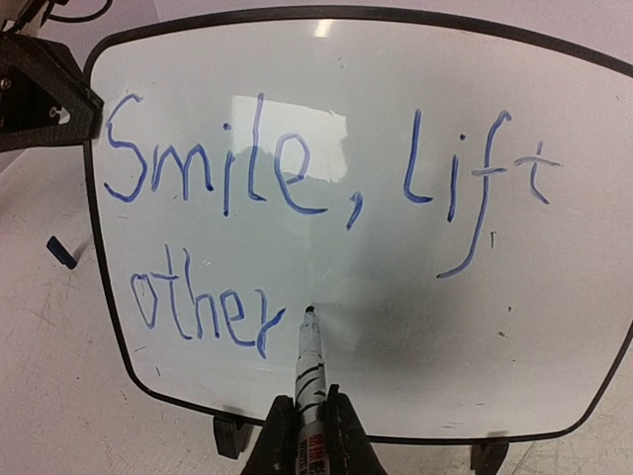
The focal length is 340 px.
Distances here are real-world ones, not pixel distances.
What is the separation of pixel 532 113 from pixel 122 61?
0.177m

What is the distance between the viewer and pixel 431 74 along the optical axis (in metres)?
0.111

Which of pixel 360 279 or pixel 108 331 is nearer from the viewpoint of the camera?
pixel 360 279

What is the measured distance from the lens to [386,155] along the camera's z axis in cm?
12.3

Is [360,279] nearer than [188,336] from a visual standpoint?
Yes

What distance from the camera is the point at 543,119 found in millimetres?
107

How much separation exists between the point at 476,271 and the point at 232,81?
0.414ft

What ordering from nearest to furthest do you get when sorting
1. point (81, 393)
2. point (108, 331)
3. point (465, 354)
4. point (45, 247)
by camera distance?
point (465, 354)
point (81, 393)
point (108, 331)
point (45, 247)

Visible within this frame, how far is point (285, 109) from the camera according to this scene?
0.407 feet

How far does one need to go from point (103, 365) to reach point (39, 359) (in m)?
0.077

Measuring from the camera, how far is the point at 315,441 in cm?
7.6

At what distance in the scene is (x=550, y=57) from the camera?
0.098 m

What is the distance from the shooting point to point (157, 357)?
17.9 cm

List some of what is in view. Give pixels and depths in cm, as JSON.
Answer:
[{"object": "white marker", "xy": [310, 361], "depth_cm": 10.9}]

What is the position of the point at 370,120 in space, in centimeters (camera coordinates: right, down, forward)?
(2.3, -4.4, 12.0)

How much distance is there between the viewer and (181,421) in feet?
0.658

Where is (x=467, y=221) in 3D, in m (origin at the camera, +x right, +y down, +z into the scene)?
(0.062, -0.007, 0.124)
